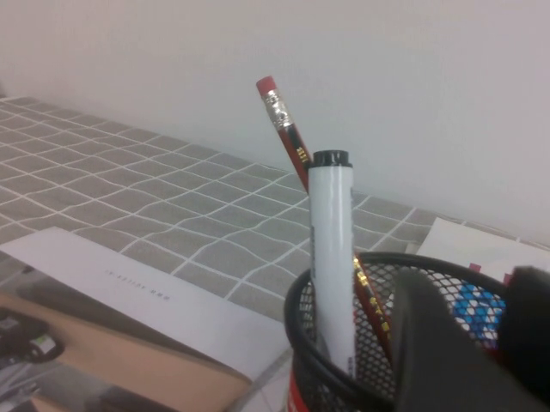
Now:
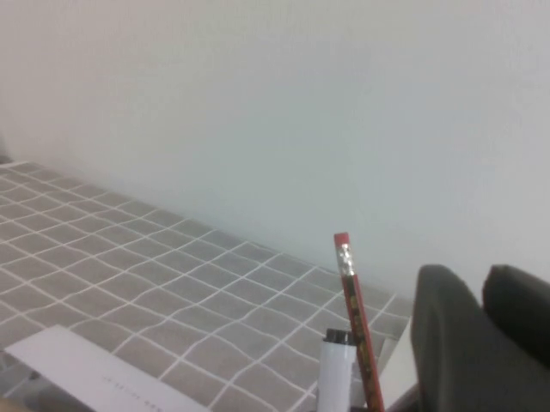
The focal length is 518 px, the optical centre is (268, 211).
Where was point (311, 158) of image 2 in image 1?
[324, 63]
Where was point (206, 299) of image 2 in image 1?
[215, 212]
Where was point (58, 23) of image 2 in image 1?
out of view
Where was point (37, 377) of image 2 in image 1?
[31, 271]
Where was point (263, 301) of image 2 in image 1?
[275, 213]
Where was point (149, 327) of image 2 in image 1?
[155, 233]
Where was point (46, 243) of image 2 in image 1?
[44, 163]
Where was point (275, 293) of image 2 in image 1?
[288, 206]
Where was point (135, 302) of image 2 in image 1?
[138, 213]
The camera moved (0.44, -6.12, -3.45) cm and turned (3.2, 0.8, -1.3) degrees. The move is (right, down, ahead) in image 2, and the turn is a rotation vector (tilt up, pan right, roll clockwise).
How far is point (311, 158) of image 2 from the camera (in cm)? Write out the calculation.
Same point in image 1: (324, 63)
Lens distortion: small
Without the rotation = (324, 63) rotated by (-3.2, -0.8, 1.3) degrees = (319, 95)
Shift in y = 95 - 158 = -63 px
Pixels from centre = 95 - 211 = -116 px
Depth = (focal length * move down - pixels from centre * move ahead) / shift = (518 * (-6.12) - (-116) * (-3.45)) / (-63) = (-3170.16 - 400.2) / (-63) = -3570.36 / (-63) = 56.7 cm
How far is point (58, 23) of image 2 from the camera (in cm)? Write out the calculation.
Same point in image 1: out of view, so can't triangulate
Estimated depth ~ 73.1 cm
